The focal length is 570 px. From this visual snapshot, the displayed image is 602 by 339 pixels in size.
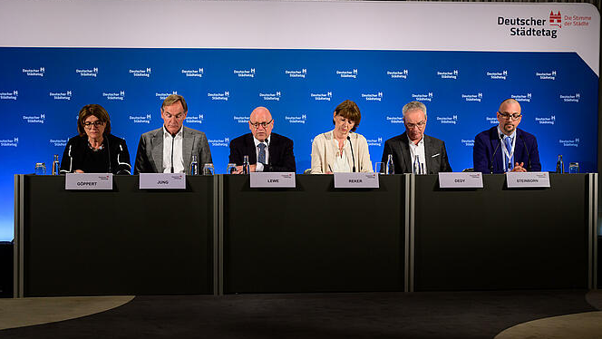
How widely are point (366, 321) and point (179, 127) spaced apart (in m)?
3.13

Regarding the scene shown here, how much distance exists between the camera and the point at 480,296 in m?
3.81

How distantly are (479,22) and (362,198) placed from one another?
3.36m

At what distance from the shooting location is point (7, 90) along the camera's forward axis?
610 centimetres

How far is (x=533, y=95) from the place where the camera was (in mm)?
6328

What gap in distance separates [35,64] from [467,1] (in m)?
4.82

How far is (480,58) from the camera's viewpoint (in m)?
6.30

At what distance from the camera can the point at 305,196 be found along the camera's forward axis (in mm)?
3880

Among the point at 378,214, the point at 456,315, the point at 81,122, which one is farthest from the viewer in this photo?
the point at 81,122

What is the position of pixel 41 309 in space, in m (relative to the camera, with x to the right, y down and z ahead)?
(-1.56, 0.84, 3.45)

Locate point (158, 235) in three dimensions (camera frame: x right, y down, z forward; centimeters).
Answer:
(-95, 44, 381)

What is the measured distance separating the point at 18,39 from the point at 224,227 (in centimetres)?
379

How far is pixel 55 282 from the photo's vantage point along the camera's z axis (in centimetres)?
378

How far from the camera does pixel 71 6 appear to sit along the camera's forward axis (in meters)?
6.08

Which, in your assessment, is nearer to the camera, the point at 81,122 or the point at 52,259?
the point at 52,259

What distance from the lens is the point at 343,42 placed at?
6224 millimetres

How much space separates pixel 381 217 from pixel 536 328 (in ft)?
4.04

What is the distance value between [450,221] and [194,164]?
5.92 ft

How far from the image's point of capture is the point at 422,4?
20.5ft

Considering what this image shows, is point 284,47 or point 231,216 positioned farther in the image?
point 284,47

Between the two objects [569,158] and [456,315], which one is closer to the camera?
[456,315]

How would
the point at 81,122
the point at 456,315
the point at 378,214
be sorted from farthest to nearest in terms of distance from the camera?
the point at 81,122 → the point at 378,214 → the point at 456,315

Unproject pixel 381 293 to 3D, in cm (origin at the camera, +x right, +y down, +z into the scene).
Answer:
(54, 84, 390)
